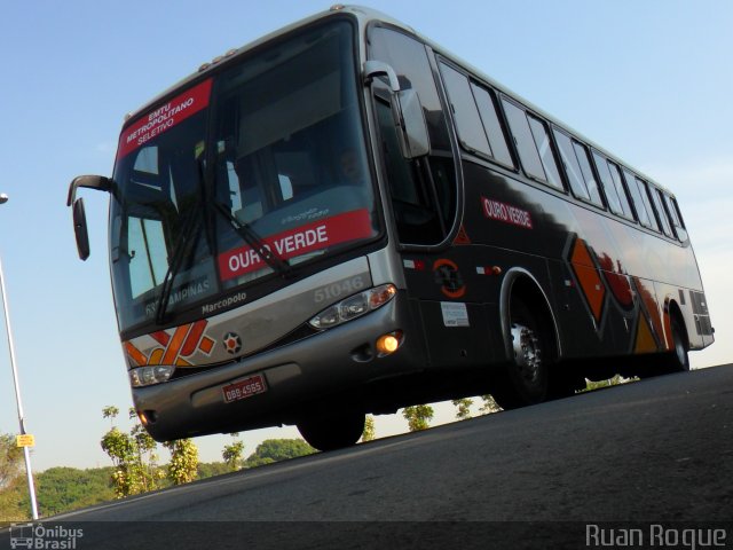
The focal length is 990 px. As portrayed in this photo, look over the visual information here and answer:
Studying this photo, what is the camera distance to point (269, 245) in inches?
307

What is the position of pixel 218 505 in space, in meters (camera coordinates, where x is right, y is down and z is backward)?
(-0.75, 1.16, -4.96)

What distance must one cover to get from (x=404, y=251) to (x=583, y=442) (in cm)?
314

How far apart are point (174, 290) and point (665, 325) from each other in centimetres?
992

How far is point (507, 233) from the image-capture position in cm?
968

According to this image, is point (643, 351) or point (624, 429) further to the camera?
point (643, 351)

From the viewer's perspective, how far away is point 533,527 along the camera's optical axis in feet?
10.1

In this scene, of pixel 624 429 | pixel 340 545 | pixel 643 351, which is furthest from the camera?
pixel 643 351

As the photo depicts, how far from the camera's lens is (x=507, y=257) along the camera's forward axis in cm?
945

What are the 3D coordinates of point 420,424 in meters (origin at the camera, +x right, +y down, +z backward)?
(2.18, 6.00, -39.62)

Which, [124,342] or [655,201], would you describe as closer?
[124,342]

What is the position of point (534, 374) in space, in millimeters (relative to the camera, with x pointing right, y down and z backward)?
(1617, 955, -9516)

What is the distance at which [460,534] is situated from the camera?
3.14 meters

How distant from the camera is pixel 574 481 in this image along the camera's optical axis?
148 inches

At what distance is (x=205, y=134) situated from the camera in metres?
8.45

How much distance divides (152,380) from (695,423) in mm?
5058

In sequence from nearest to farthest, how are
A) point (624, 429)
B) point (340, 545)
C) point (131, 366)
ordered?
point (340, 545) < point (624, 429) < point (131, 366)

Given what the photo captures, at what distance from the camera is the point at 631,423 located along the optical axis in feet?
17.3

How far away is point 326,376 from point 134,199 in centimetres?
263

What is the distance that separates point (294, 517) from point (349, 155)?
4.16m

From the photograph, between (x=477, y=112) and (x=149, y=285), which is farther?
(x=477, y=112)

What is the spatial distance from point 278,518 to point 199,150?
16.3ft

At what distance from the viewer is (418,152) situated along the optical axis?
24.8ft
